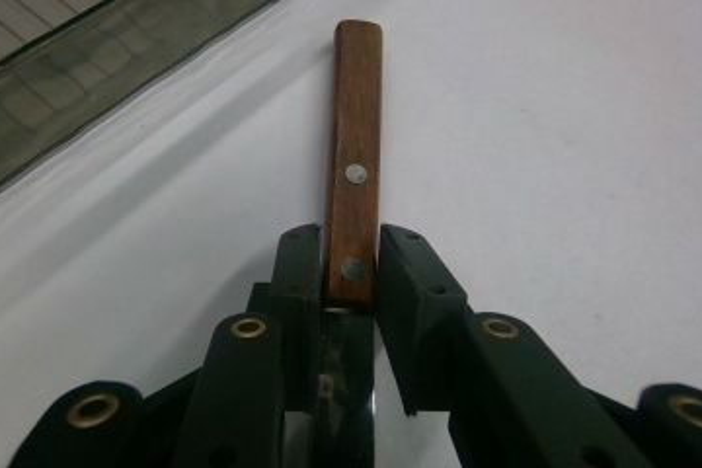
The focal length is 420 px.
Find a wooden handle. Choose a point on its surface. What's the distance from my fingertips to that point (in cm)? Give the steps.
Where the fingertips would meet: at (346, 262), depth ~ 11.4 cm
Wooden handle: at (351, 219), depth ~ 9.7 cm
Forward = object depth - fingertip depth = 9.7 - 11.4 = -1.7 cm
Right of the fingertips ~ 0.0 cm
Down from the fingertips ~ -1.1 cm
Total distance = sqrt(forward**2 + right**2 + down**2) = sqrt((-1.7)**2 + 0.0**2 + (-1.1)**2) = 2.0 cm
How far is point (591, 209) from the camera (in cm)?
13.0
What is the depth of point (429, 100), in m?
0.145
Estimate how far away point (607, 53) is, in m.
0.161
